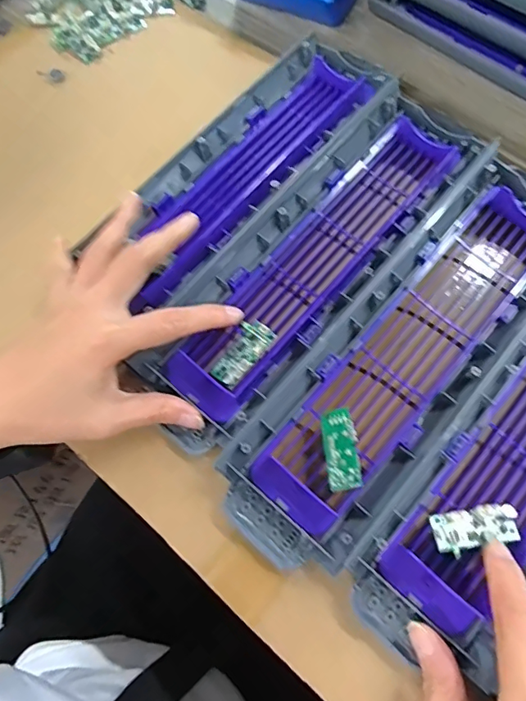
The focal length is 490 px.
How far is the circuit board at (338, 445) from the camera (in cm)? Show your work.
Opposite edges: (334, 409), (346, 491)
Real span ≈ 4.6 cm
Span in pixels = sqrt((346 - 334)^2 + (491 - 409)^2) = 83 px
Depth = focal length * real span / span in pixels = 490 * 4.6 / 83 = 27.2 cm
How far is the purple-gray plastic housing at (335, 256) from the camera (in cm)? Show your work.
Opposite edges: (453, 135), (168, 434)
Real span ≈ 26.5 cm
Span in pixels = sqrt((453 - 168)^2 + (434 - 135)^2) = 413 px
Depth = focal length * real span / span in pixels = 490 * 26.5 / 413 = 31.4 cm
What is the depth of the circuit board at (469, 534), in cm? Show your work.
Opposite edges: (432, 533), (518, 516)
Real span ≈ 4.5 cm
Span in pixels = sqrt((518 - 432)^2 + (533 - 516)^2) = 88 px
Depth = focal length * real span / span in pixels = 490 * 4.5 / 88 = 25.1 cm
